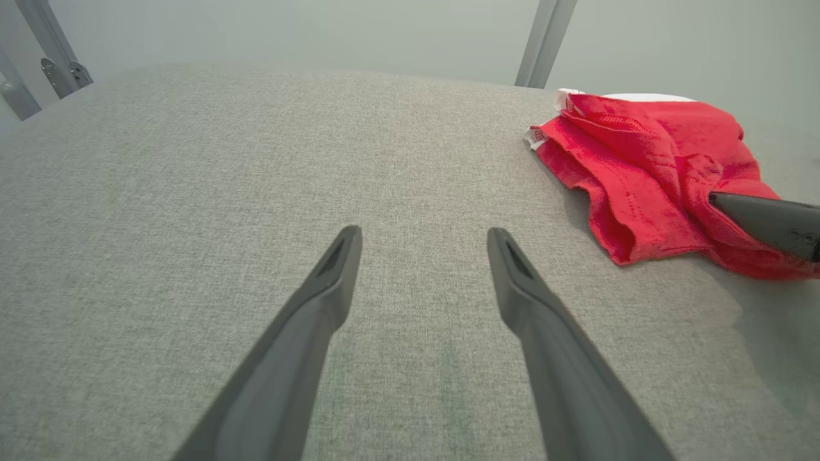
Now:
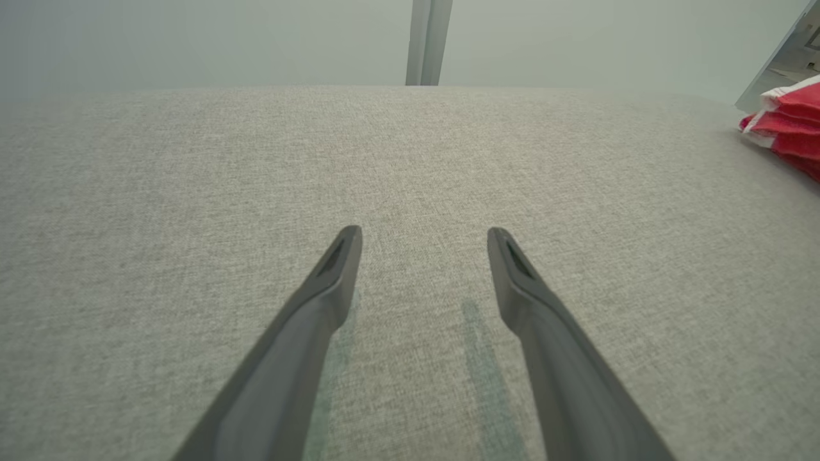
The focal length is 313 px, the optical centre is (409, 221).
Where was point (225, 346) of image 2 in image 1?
[430, 195]
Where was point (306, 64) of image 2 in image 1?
[435, 62]
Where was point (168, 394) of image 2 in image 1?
[408, 206]
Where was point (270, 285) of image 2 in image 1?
[449, 176]
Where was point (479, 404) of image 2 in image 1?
[557, 245]
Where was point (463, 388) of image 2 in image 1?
[549, 237]
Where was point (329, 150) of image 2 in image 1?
[474, 119]
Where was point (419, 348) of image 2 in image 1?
[527, 217]
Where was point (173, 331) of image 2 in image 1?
[406, 185]
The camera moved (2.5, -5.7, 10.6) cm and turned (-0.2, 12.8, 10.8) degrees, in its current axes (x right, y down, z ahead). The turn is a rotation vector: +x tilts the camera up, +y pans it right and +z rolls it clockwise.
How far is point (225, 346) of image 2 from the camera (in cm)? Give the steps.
In image 1: (430, 195)
Lens distortion: small
Without the rotation = (430, 195) rotated by (0.2, -12.8, -10.8) degrees = (355, 197)
Parallax in y = 197 − 346 = -149 px
Pixels from centre = 197 − 221 = -24 px
Depth = (focal length × move down − pixels from centre × move ahead) ÷ parallax = (313 × (-5.7) − (-24) × 10.6) ÷ (-149) = (-1784.1 − (-254.4)) ÷ (-149) = -1529.7 ÷ (-149) = 10.3 cm
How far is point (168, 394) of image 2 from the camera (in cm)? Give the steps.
In image 1: (408, 206)
Lens distortion: too large to triangulate
Depth by eye ≈ 8.9 cm
